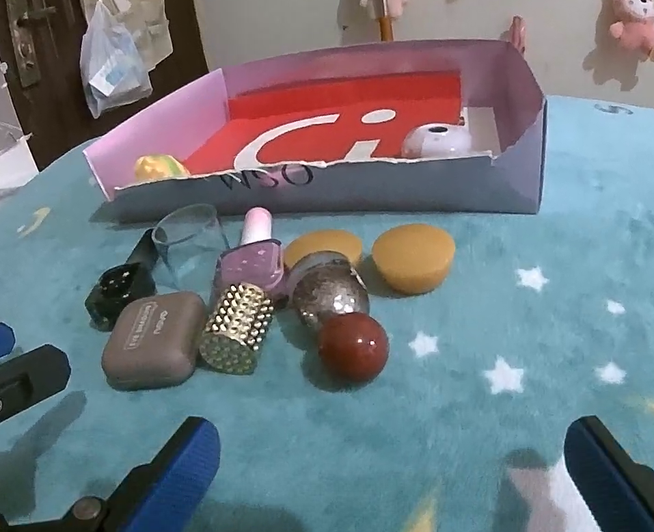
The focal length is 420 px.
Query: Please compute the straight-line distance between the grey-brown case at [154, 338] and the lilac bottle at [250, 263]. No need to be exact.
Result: Roughly 2 in in a straight line.
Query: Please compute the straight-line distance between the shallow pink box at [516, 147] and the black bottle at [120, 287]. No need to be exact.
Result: Roughly 9 in in a straight line.
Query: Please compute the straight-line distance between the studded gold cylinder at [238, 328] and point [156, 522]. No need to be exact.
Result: Roughly 4 in in a straight line.
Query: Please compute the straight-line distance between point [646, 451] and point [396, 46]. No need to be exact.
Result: Roughly 15 in in a straight line.
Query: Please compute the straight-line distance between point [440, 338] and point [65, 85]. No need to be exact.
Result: Roughly 44 in in a straight line.
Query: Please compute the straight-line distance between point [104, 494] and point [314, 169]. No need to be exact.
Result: Roughly 7 in in a straight line.
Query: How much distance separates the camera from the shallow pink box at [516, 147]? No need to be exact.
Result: I'd say 8 in.
